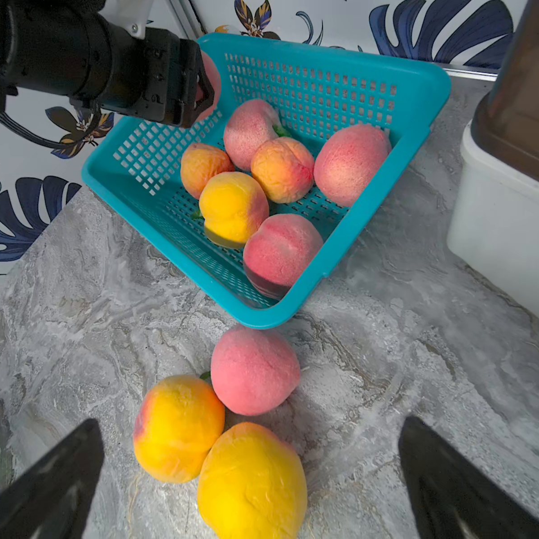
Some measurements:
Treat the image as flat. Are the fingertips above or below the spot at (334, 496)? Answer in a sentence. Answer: In the image, the fingertips are above the spot at (334, 496).
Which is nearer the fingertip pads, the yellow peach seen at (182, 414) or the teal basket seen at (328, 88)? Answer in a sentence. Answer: The yellow peach is nearer.
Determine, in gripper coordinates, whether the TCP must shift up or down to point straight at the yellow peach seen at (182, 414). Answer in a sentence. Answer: It's down in the gripper's frame.
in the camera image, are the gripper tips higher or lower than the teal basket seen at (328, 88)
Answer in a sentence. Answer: In the camera image, the gripper tips appear lower than the teal basket seen at (328, 88).
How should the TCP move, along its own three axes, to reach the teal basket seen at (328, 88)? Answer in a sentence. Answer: Shift 0.081 m right, 0.101 m up and 0.324 m forward.
